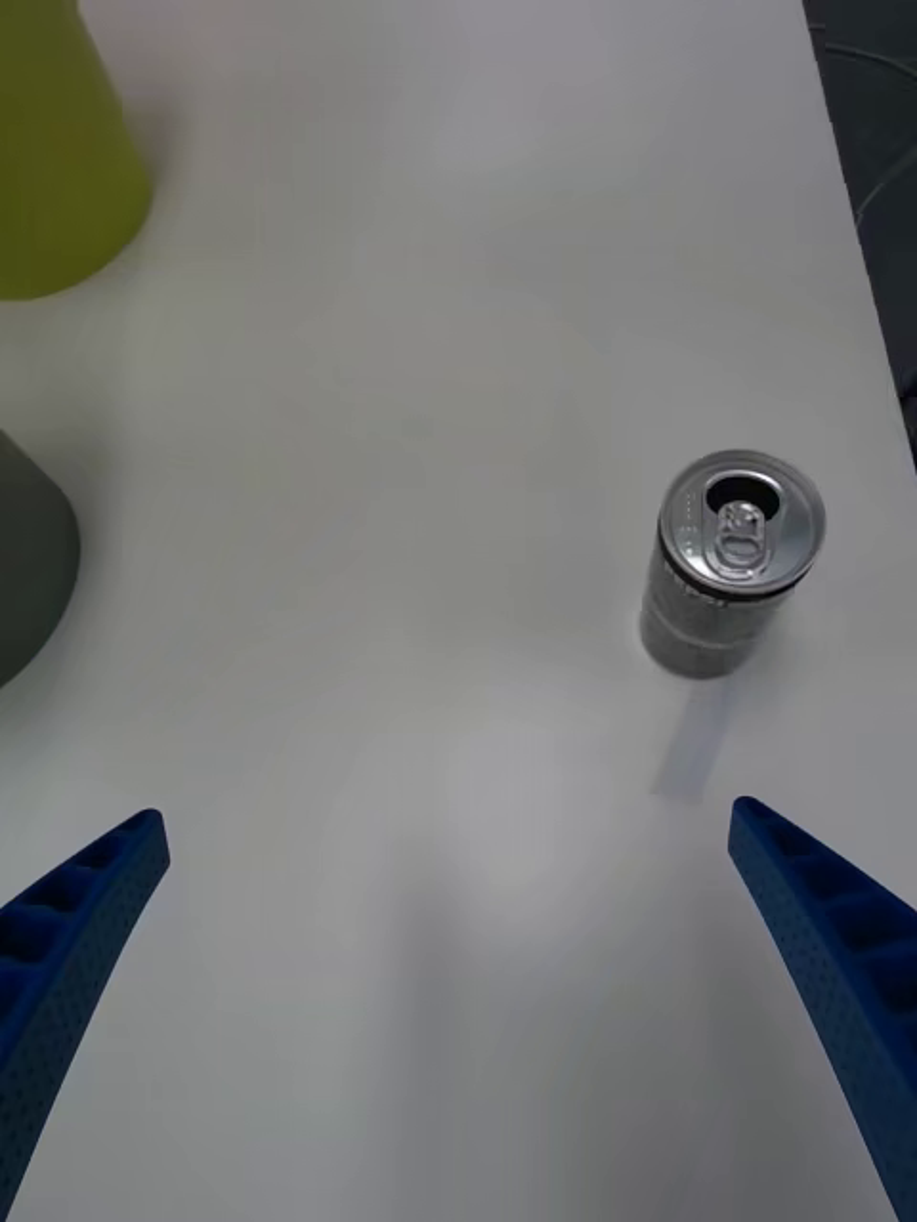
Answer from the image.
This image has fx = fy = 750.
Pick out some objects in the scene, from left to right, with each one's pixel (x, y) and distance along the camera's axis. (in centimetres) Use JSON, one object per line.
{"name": "olive green cup", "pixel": [75, 188], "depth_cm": 44.6}
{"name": "silver soda can", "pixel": [738, 529], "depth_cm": 24.5}

